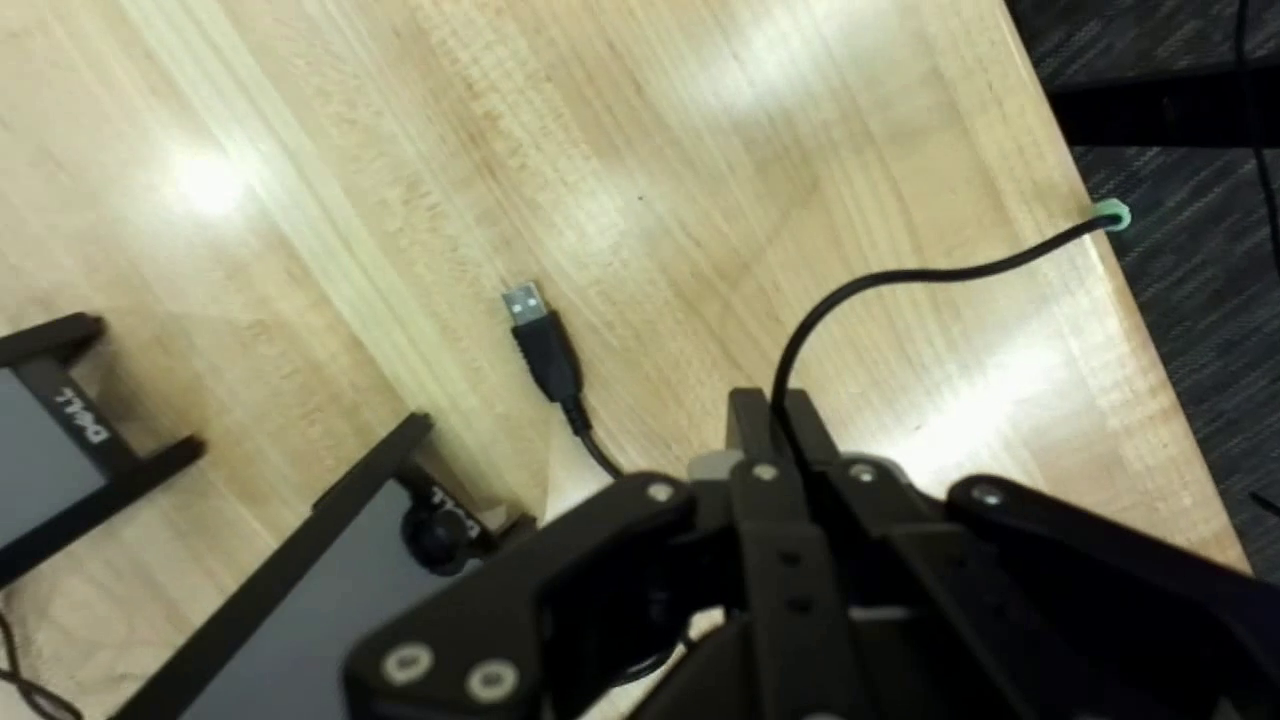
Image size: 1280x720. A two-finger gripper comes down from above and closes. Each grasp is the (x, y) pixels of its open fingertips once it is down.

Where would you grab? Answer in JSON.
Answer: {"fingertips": [[786, 278], [834, 330]]}

